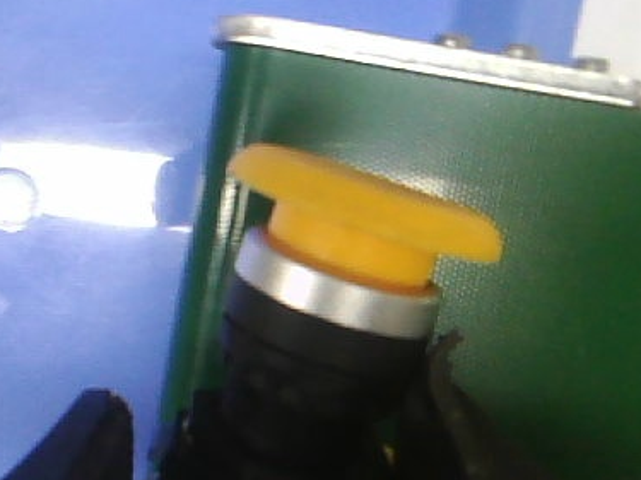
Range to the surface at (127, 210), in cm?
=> Maybe 22 centimeters.
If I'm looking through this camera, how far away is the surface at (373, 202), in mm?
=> That's 111 millimeters.
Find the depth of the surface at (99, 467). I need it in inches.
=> The depth is 4 inches.
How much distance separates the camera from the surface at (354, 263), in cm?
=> 11 centimeters, roughly.
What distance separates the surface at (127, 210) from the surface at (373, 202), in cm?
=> Straight line: 13 centimeters.
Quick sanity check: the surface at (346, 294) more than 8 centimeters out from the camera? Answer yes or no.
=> Yes
